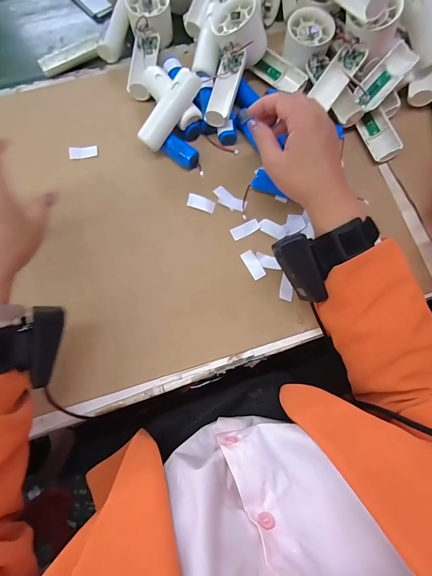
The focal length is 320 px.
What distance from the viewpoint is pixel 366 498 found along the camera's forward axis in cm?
18.9

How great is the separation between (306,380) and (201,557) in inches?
10.67

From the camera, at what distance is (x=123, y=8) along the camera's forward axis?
417mm

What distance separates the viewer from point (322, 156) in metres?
0.286

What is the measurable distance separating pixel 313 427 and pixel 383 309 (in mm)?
123

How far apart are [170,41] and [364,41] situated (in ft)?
0.844

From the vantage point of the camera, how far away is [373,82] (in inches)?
15.29

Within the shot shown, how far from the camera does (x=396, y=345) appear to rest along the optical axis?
29.1cm

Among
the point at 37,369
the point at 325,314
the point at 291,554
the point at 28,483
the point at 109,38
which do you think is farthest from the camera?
the point at 28,483

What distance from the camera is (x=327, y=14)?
388mm

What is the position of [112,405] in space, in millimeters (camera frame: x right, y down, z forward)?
(-110, 125, 337)

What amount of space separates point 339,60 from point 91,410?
1.627 ft

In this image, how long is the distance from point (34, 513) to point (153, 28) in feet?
3.915

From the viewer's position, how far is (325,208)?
0.296 m

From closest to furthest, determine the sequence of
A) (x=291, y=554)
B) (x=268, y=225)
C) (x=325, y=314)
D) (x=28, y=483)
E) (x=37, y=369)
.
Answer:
(x=291, y=554), (x=37, y=369), (x=325, y=314), (x=268, y=225), (x=28, y=483)

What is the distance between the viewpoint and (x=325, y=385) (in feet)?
1.340

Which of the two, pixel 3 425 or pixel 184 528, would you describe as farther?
pixel 3 425

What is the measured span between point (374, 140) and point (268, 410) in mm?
358

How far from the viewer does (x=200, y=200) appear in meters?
0.388

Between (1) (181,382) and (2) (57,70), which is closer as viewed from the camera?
(1) (181,382)

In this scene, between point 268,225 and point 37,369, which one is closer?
point 37,369

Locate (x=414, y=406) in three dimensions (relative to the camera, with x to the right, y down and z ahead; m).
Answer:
(0.177, 0.106, 0.282)

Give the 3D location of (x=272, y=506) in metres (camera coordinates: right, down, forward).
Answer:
(0.042, 0.161, 0.233)
